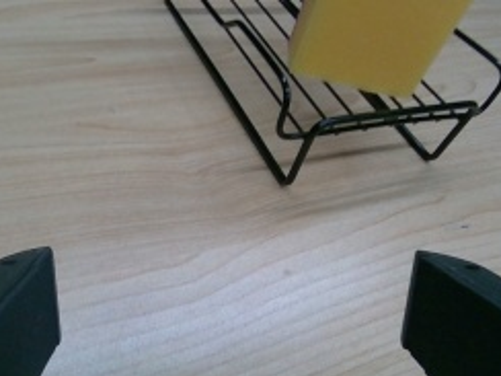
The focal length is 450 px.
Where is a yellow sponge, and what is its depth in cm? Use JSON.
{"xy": [366, 44], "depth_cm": 22.0}
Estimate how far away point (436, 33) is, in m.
0.213
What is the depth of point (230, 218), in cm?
22.0
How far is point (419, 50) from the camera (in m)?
0.220
